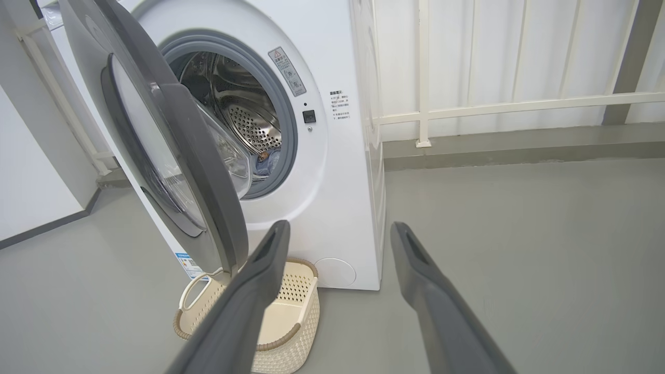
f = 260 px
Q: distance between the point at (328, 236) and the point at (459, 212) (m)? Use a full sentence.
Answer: The real-world distance between the point at (328, 236) and the point at (459, 212) is approximately 0.529 m.
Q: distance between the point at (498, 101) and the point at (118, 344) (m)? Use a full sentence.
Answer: The real-world distance between the point at (498, 101) and the point at (118, 344) is approximately 1.550 m.
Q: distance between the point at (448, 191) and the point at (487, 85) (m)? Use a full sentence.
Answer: The real-world distance between the point at (448, 191) and the point at (487, 85) is approximately 0.511 m.
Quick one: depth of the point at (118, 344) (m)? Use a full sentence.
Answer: The depth of the point at (118, 344) is 0.613 m.
